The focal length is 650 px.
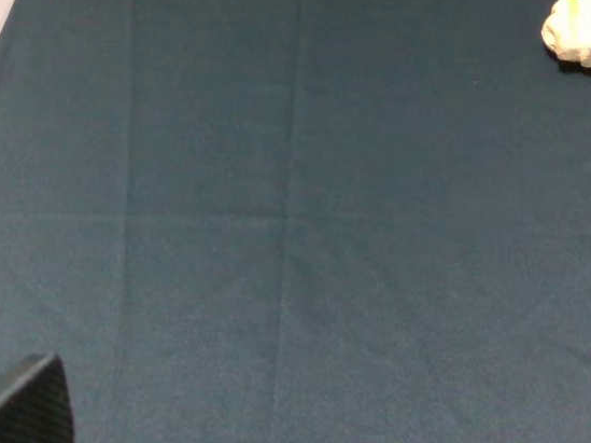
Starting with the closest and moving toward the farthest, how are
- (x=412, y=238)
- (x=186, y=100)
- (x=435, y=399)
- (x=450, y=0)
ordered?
1. (x=435, y=399)
2. (x=412, y=238)
3. (x=186, y=100)
4. (x=450, y=0)

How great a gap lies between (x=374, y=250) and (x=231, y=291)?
3.49 inches

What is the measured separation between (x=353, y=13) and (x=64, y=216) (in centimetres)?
26.4

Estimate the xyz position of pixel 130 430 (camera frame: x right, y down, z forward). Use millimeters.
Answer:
(-84, 107, 338)

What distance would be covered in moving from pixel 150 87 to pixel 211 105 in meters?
0.05

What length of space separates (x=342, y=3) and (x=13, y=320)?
0.33 meters

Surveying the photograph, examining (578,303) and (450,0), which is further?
(450,0)

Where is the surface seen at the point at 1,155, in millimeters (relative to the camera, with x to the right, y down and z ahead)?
(-191, -43, 433)

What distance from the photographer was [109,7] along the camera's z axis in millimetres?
511

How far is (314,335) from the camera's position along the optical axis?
366 mm

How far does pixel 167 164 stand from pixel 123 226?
53 mm

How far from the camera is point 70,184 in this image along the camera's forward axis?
421 mm

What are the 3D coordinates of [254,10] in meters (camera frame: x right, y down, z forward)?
(-0.031, -0.163, 0.510)

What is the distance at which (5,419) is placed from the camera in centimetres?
9.2

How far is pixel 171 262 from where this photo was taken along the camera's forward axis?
0.39 meters

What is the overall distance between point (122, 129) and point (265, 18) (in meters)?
0.14

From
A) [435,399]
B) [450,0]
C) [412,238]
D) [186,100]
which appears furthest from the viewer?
[450,0]

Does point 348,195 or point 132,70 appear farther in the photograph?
point 132,70

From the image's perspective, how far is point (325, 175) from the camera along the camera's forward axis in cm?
42.5

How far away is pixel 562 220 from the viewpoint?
406 millimetres

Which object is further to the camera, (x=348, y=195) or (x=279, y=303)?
(x=348, y=195)

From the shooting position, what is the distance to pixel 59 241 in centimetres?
39.8

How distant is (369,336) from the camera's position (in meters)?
0.36
